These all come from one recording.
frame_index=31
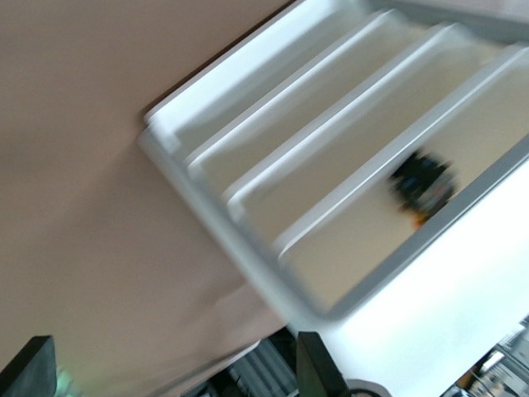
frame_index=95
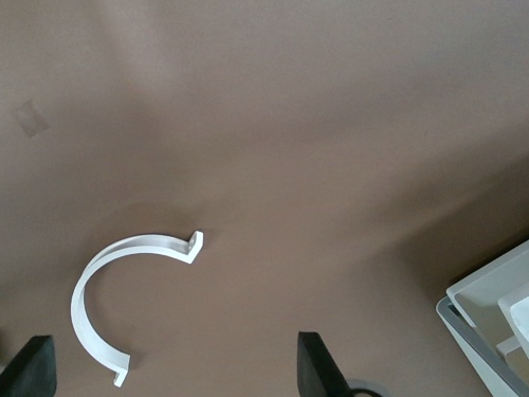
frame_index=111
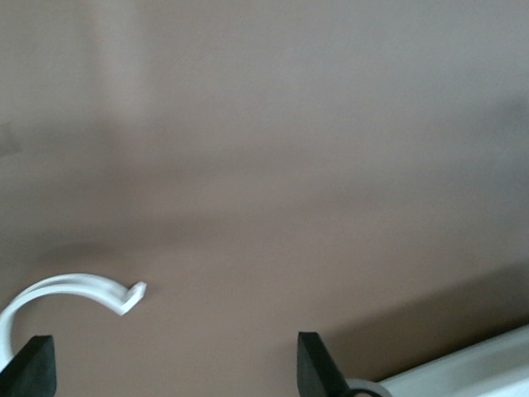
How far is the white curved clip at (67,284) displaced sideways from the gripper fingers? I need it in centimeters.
Left by 13 cm.
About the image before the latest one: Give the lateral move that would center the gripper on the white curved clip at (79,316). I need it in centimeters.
Left by 12 cm.
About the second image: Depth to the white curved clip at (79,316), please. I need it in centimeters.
43 cm.
